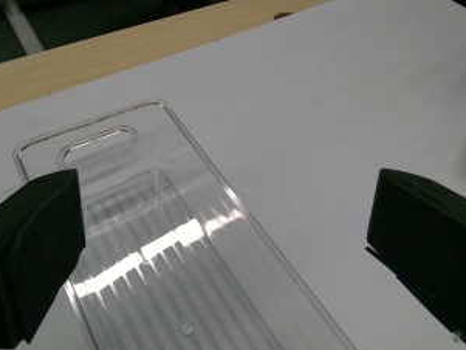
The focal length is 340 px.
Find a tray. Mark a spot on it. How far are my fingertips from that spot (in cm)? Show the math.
Where the fingertips would meet: pixel (235, 191), depth ≈ 11.2 cm
Tray: pixel (192, 299), depth ≈ 22.8 cm
Forward = object depth - fingertip depth = 22.8 - 11.2 = 11.6 cm
Right of the fingertips ≈ -1.9 cm
Down from the fingertips ≈ 7.5 cm
Straight-line distance = sqrt(forward^2 + right^2 + down^2) = sqrt(11.6^2 + (-1.9)^2 + 7.5^2) = 13.9 cm
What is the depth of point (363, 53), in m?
0.41
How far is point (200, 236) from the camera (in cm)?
25.5
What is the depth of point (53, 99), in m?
0.32
